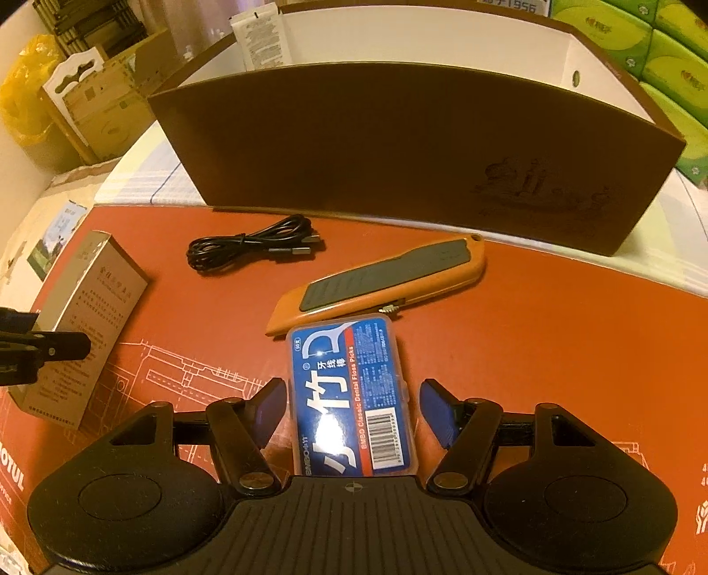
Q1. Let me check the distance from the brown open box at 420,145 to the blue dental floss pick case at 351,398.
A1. roughly 138 mm

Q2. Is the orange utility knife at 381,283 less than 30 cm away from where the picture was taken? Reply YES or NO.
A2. YES

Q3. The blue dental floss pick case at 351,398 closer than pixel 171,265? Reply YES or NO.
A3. YES

